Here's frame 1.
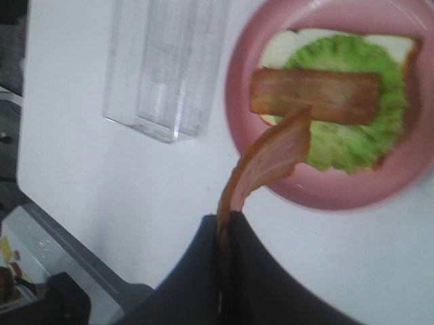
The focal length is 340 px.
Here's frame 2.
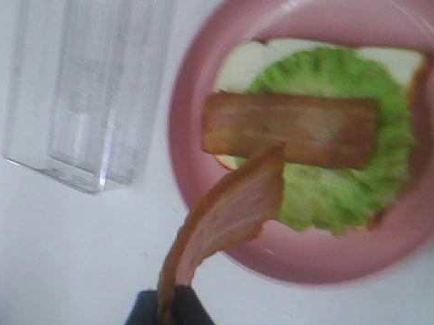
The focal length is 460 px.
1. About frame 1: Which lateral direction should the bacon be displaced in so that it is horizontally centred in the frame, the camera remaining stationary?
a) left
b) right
a
